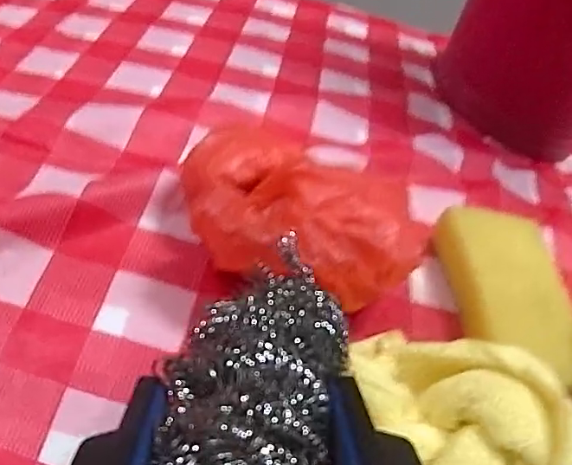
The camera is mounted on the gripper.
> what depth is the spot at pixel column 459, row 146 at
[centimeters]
Somewhere near 33.1 cm.
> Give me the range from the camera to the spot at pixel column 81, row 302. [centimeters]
That's 19.2 cm.
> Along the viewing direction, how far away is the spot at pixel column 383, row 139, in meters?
Close to 0.312 m.
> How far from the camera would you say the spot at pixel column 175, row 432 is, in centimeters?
Looks like 10.0 cm.
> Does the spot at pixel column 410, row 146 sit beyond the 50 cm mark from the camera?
No
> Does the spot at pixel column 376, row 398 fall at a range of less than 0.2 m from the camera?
Yes
